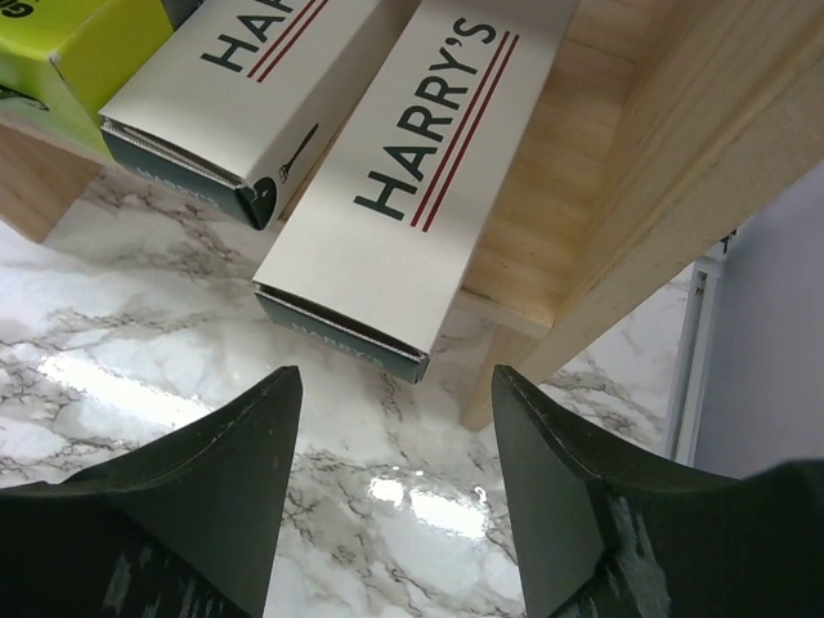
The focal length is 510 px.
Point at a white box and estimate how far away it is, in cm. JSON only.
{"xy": [362, 273], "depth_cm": 14.8}
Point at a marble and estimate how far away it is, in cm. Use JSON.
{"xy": [135, 327], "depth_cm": 39.0}
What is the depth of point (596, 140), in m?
0.216
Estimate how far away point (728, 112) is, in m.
0.098
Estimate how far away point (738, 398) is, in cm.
40.3
